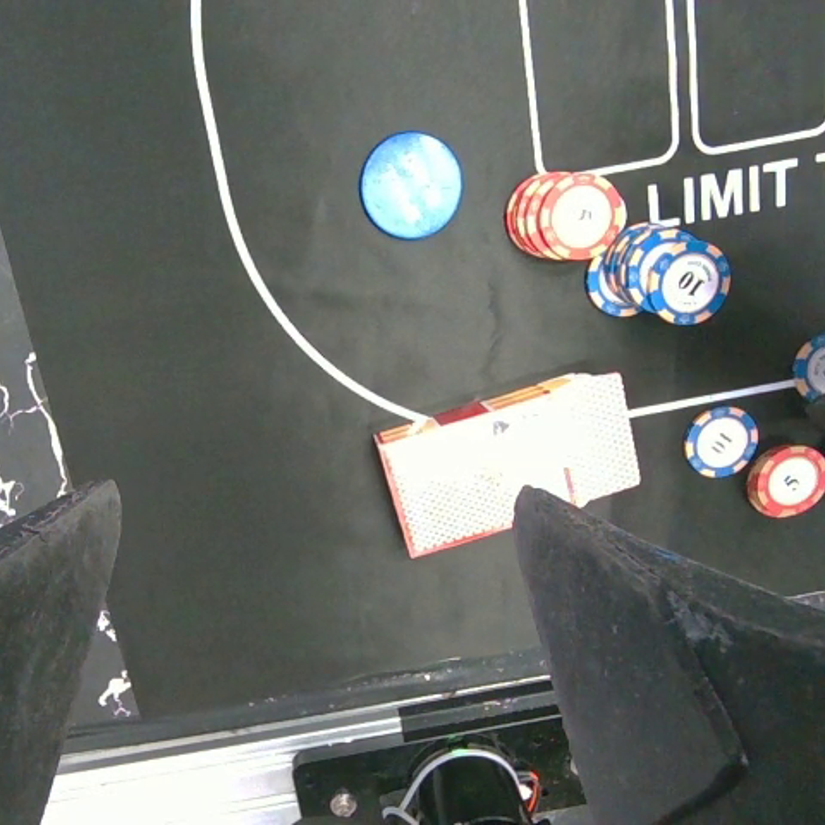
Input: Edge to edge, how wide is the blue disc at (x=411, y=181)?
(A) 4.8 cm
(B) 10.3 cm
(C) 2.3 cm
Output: (A)
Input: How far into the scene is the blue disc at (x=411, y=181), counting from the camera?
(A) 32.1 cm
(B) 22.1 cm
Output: (A)
